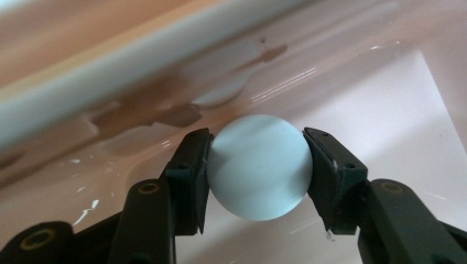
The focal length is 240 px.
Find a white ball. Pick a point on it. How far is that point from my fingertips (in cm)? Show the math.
Where the fingertips would meet: pixel (254, 148), depth ~ 11.4 cm
White ball: pixel (260, 162), depth ~ 8.7 cm
Forward = object depth - fingertip depth = 8.7 - 11.4 = -2.7 cm
Right of the fingertips ~ 0.0 cm
Down from the fingertips ~ 0.3 cm
Straight-line distance = sqrt(forward**2 + right**2 + down**2) = sqrt((-2.7)**2 + 0.0**2 + 0.3**2) = 2.7 cm
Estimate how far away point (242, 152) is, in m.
0.088
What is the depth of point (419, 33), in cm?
14.3
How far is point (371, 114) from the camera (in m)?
0.149
